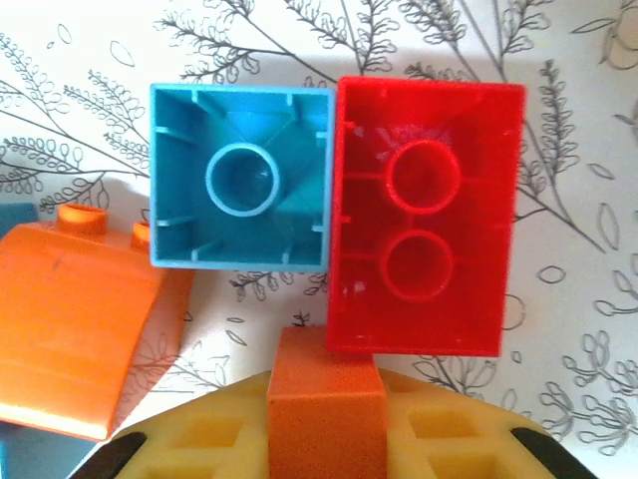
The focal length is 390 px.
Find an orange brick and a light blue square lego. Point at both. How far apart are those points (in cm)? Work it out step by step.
Orange brick: pixel (326, 396), depth ~ 6.2 cm
Light blue square lego: pixel (242, 154), depth ~ 7.9 cm
Offset across the image ~ 4.6 cm
Depth offset = 7.9 - 6.2 = 1.7 cm
Straight-line distance = sqrt(offset across the image**2 + depth offset**2) = sqrt(4.6**2 + 1.7**2) = 4.9 cm
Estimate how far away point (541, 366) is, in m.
0.095
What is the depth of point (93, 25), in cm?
8.5
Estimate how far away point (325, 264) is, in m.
0.071
